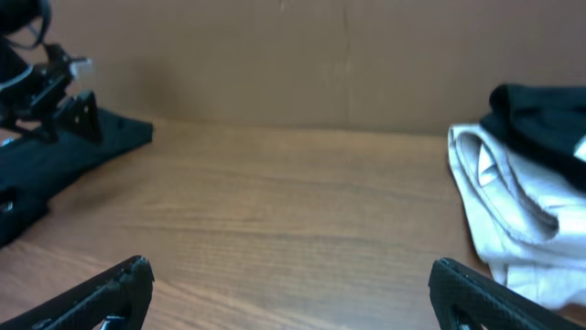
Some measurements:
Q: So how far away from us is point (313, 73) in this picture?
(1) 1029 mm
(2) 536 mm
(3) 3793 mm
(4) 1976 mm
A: 2
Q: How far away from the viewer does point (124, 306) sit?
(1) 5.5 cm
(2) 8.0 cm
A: 2
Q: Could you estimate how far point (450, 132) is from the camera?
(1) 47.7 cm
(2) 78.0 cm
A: 1
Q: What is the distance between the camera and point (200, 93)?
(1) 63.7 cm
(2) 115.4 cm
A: 1
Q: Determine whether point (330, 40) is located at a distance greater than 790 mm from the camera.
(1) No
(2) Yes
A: 1
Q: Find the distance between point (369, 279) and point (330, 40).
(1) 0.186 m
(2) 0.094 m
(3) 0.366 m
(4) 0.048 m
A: 3
